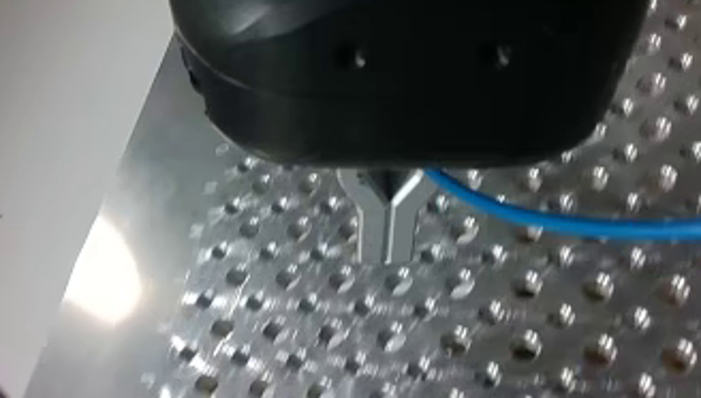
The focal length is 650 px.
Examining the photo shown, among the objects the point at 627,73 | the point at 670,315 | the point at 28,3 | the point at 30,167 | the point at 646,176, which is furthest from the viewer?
the point at 28,3

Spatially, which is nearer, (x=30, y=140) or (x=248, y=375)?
(x=248, y=375)

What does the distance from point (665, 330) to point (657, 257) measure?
23 mm

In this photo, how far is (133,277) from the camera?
0.247 m

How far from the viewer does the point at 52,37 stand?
165.9 centimetres

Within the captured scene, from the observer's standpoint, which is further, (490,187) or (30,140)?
(30,140)

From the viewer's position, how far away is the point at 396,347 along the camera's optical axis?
20.6 cm

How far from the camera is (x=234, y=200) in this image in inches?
10.05

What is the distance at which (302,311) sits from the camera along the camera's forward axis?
221 mm

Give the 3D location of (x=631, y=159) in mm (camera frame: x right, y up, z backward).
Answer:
(93, 13, -217)

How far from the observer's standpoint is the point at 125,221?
264mm

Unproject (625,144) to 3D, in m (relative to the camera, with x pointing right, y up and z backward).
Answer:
(0.092, 0.018, -0.221)

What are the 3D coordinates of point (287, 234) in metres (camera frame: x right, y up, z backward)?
(-0.023, -0.013, -0.240)

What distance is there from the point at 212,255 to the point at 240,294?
2.2cm

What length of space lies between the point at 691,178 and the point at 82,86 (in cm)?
153.3

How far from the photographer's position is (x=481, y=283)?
20.7 cm

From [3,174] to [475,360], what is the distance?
1483 mm

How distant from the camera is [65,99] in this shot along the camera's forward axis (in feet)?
4.977

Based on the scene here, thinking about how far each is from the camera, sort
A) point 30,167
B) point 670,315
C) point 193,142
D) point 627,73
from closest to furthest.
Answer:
point 670,315
point 627,73
point 193,142
point 30,167

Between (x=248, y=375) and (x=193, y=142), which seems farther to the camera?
(x=193, y=142)

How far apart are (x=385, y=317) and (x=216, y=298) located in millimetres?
64

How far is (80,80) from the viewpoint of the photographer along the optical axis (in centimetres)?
154.0

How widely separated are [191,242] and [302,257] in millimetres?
48
